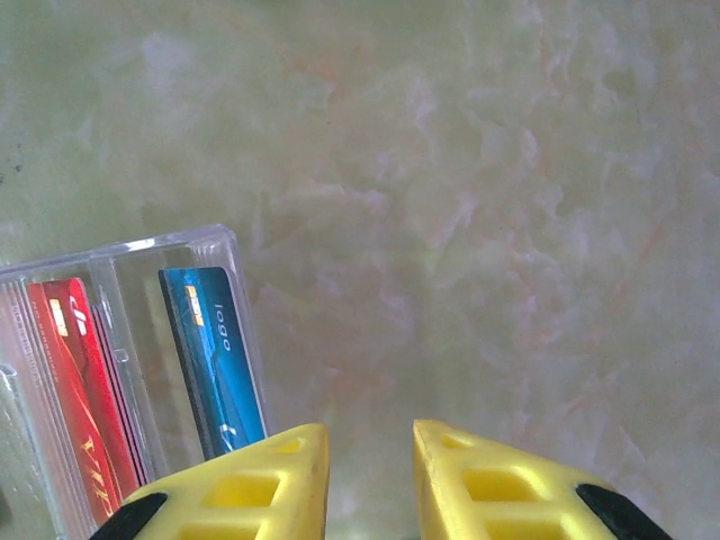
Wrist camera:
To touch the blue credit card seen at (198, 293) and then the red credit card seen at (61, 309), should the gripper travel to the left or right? left
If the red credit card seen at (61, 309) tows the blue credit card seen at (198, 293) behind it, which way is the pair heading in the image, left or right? left
